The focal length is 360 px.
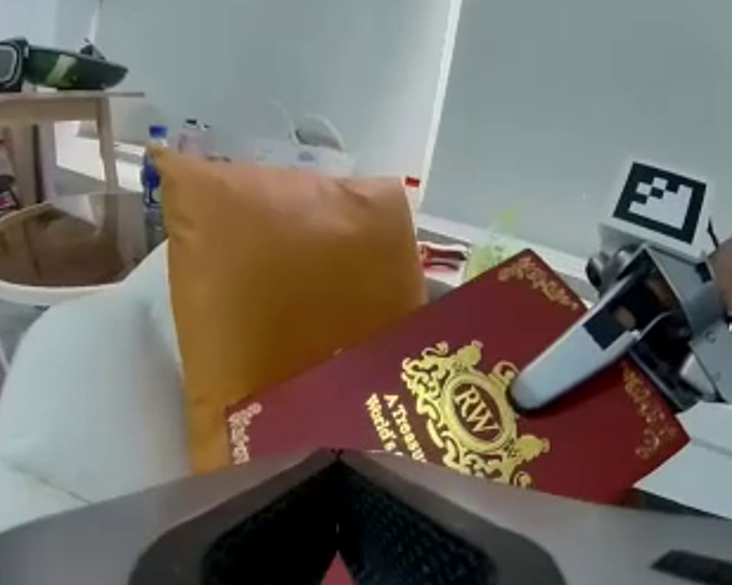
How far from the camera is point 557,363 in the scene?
194 millimetres

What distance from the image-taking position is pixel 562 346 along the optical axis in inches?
7.65

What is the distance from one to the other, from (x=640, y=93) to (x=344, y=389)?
876mm

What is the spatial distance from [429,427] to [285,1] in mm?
1179

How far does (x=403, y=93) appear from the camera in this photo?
86.1cm

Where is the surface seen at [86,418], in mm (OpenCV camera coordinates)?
(-281, 133, 295)

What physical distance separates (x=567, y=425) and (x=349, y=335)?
0.853 ft

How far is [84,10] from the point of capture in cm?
111.3

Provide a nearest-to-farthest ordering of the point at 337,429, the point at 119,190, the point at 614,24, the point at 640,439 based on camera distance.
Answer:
1. the point at 640,439
2. the point at 337,429
3. the point at 614,24
4. the point at 119,190

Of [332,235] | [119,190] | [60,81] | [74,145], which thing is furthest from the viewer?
[74,145]

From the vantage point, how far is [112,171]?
0.993 meters

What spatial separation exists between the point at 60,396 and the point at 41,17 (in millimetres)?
2125

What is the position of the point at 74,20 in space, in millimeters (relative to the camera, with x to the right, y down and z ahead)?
(-1372, -1295, 1109)

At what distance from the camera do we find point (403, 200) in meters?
0.544

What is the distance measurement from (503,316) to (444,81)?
772mm

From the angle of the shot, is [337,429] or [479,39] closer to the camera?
[337,429]

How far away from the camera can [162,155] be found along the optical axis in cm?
34.6

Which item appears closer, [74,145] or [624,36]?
[624,36]

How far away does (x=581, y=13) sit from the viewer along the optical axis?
0.601 metres

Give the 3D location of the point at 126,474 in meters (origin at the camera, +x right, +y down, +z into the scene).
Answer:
(-0.247, 0.197, 0.310)

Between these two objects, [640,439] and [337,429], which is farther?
[337,429]

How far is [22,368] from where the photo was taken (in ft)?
0.903

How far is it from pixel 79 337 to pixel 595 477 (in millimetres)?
470
